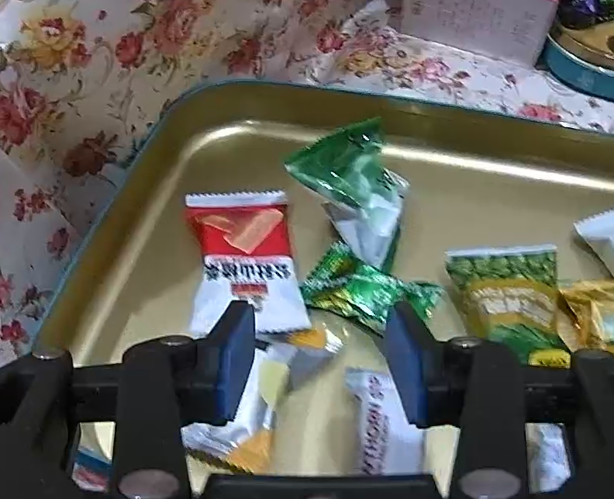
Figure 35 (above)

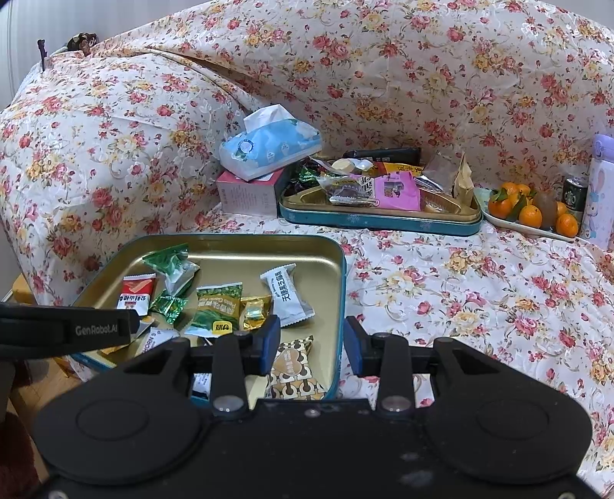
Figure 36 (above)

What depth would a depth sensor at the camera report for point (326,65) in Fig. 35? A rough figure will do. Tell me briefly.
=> Its depth is about 36 centimetres.
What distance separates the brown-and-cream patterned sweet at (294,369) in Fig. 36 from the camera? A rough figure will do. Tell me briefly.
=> The brown-and-cream patterned sweet at (294,369) in Fig. 36 sits about 21 centimetres away.
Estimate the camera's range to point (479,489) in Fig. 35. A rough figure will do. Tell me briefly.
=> The depth is 6 centimetres.
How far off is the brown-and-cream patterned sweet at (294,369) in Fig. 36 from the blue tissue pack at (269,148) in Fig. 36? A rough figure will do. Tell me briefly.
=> Straight line: 32 centimetres.
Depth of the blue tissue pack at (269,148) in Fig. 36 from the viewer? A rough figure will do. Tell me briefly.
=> Roughly 41 centimetres from the viewpoint.
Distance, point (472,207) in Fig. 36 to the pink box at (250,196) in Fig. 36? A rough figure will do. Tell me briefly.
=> They're about 35 centimetres apart.
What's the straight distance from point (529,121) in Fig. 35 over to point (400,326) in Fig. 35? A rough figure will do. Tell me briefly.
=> 19 centimetres or so.
